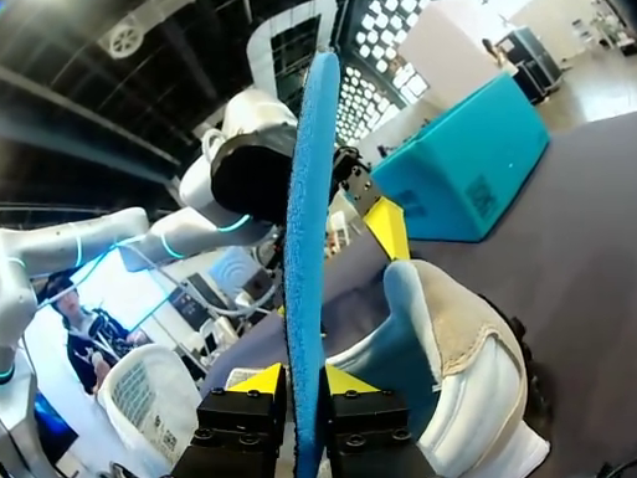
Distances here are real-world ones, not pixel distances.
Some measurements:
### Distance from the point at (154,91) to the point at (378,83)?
approximately 17.1 ft

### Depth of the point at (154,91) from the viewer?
approximately 12.2 ft

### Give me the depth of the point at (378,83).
approximately 19.2 ft

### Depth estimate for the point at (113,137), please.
approximately 12.2 ft

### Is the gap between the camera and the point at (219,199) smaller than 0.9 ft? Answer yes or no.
yes

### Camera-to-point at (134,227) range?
approximately 1.7 ft

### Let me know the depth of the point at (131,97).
approximately 11.1 ft

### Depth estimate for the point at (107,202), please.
approximately 15.2 ft

